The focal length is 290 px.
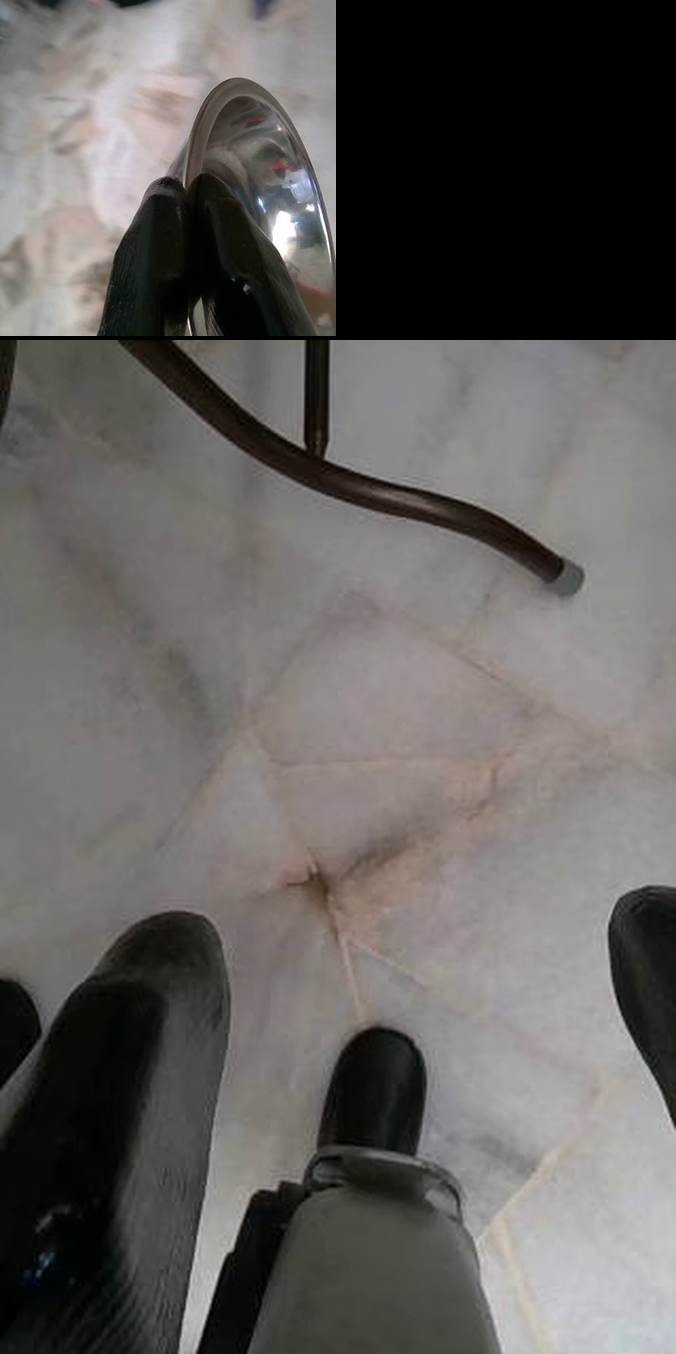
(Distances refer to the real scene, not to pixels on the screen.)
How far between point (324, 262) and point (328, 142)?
71.7cm

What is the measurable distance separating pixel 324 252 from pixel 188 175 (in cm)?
15.5

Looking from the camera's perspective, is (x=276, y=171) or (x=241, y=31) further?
(x=241, y=31)

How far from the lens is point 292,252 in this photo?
20.1 cm

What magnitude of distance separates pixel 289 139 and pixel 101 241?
91.0cm

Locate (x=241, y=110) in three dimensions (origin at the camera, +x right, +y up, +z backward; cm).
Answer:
(4.1, 3.2, -15.9)

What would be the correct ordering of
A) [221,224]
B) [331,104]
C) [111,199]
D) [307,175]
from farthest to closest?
[111,199] → [331,104] → [307,175] → [221,224]

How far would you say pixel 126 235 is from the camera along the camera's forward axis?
0.067 metres

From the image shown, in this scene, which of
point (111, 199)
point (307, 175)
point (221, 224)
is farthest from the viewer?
point (111, 199)

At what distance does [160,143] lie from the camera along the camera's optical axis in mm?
1003

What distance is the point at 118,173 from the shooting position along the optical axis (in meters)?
1.082

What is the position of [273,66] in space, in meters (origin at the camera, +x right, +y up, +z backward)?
(0.325, 0.312, -0.872)

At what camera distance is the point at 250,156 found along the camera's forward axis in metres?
0.191

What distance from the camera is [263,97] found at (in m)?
0.165

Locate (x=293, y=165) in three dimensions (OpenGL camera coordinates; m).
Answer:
(0.088, 0.002, -0.200)

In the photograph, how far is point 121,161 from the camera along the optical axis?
1.090 m

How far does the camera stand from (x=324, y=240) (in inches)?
7.72

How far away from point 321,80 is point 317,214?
0.759 metres

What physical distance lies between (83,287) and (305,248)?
93.9 cm

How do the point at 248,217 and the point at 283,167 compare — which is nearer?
the point at 248,217

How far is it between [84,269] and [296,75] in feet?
3.097

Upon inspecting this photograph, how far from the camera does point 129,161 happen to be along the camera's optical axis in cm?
106.5

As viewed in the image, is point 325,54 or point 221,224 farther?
point 325,54
